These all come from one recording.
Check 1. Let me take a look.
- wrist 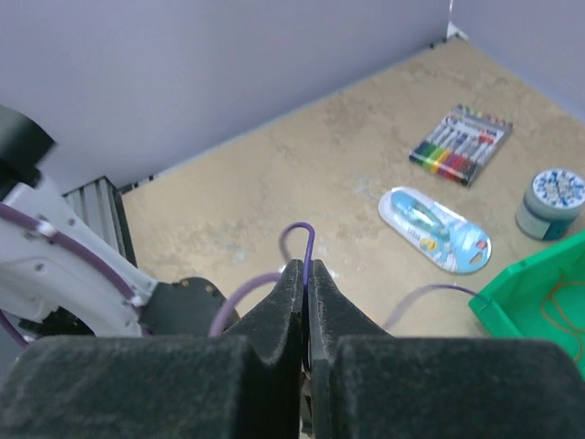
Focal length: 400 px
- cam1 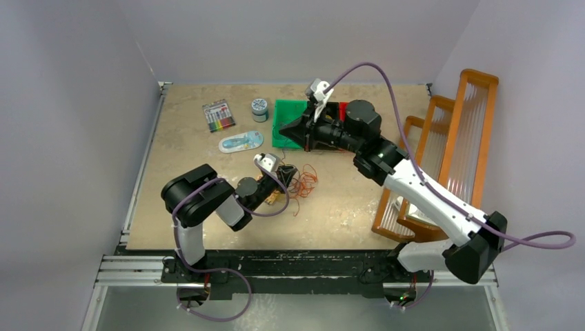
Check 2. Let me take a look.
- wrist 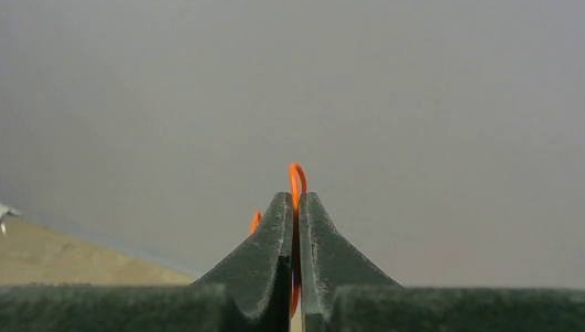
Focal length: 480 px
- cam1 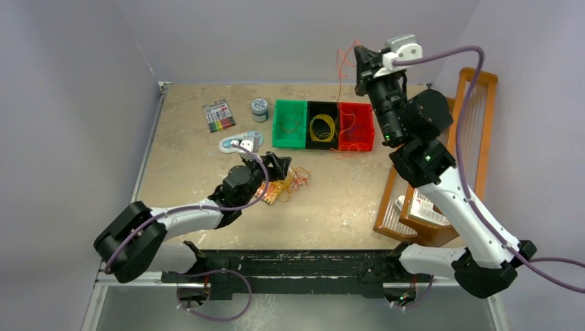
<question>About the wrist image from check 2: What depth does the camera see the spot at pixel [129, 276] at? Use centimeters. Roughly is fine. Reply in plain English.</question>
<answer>The spot at pixel [129, 276] sits 83cm from the camera.</answer>
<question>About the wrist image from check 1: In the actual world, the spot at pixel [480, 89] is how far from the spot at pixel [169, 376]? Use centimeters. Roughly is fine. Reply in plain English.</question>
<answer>A string stretched from the spot at pixel [480, 89] to the spot at pixel [169, 376] would measure 75cm.</answer>
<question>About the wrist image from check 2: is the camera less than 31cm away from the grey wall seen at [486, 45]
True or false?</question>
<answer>false</answer>
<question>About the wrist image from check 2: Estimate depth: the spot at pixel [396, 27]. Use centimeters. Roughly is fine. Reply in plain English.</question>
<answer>The camera is separated from the spot at pixel [396, 27] by 54cm.</answer>
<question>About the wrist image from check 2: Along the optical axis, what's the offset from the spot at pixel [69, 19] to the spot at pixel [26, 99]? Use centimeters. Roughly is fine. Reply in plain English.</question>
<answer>Taking the spot at pixel [69, 19] as the reference, the spot at pixel [26, 99] is farther away by 11cm.</answer>
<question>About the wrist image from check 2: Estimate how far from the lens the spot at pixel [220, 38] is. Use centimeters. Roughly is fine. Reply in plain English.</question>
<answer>The distance between the camera and the spot at pixel [220, 38] comes out to 62cm.</answer>
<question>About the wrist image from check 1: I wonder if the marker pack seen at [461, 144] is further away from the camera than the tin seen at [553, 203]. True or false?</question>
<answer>true</answer>
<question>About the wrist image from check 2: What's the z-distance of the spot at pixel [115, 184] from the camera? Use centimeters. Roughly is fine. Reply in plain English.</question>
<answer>The spot at pixel [115, 184] sits 82cm from the camera.</answer>
